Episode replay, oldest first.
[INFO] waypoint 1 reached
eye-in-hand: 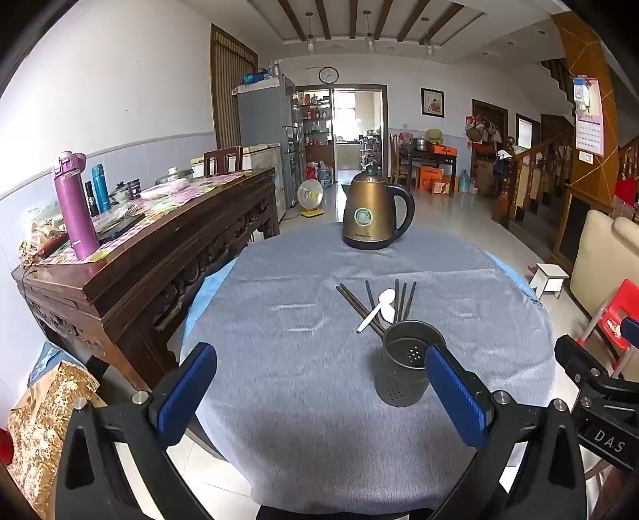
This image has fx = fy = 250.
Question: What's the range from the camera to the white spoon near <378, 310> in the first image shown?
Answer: 18.1in.

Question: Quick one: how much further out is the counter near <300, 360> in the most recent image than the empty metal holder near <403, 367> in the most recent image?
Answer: 5.9in.

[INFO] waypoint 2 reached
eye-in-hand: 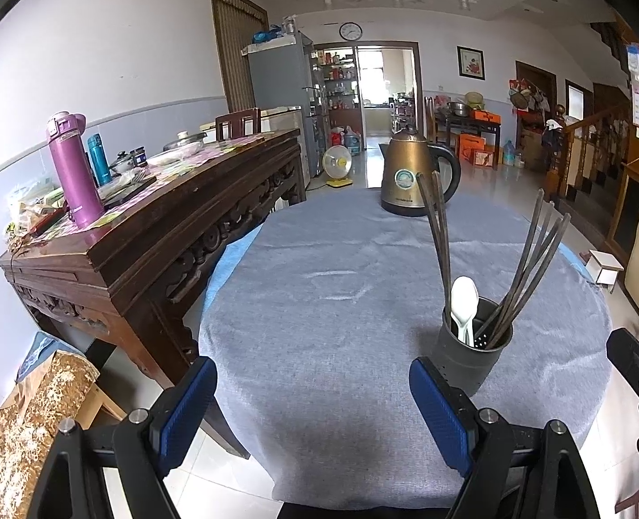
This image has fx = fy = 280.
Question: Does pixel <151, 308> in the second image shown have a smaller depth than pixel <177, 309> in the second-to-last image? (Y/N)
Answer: Y.

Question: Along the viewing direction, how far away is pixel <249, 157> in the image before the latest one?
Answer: 64.7in.

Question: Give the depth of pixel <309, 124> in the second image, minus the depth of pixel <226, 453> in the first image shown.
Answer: 100.1in.

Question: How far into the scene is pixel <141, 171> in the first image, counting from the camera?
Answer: 49.0in.

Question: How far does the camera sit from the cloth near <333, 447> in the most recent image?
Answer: 9.3in.

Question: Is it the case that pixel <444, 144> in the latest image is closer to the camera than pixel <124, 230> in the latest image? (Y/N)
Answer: N.

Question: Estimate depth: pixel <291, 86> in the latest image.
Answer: 101.5in.

